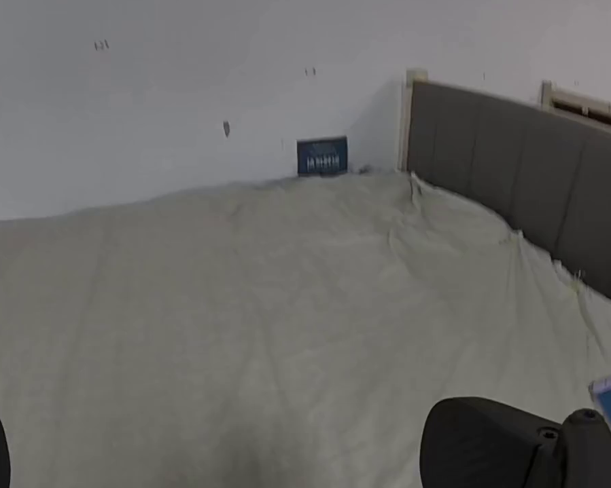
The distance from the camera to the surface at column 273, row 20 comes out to 98.7cm.
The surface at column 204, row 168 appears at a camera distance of 111.5cm.
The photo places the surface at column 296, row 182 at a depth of 113.8cm.
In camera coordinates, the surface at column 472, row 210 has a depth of 87.7cm.
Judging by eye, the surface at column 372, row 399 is 47.3cm from the camera.
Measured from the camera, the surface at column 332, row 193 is 104.8cm away.
